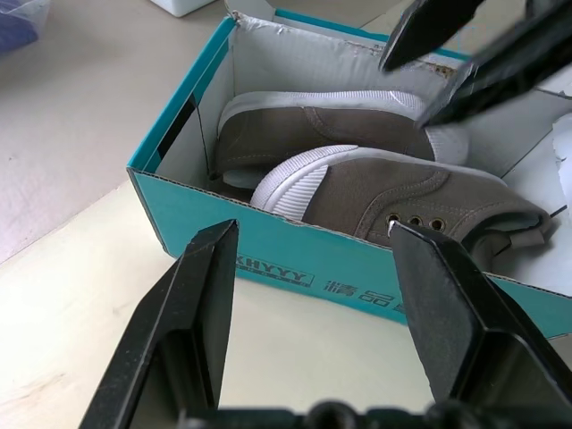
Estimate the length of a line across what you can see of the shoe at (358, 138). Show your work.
Actual size ≈ 15.7 cm
Opposite edges: (218, 141), (468, 137)
Size in pixels = √((468 − 218)² + (141 − 137)²) = 250 px
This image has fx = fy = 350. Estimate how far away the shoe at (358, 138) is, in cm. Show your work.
Depth = focal length × actual size / size in pixels = 350 × 15.7 / 250 = 22.0 cm
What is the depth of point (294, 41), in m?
0.214
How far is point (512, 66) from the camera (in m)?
0.106
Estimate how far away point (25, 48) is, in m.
0.329
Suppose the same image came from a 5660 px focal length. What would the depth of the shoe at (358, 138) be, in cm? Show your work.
Depth = focal length × actual size / size in pixels = 5660 × 15.7 / 250 = 355.4 cm
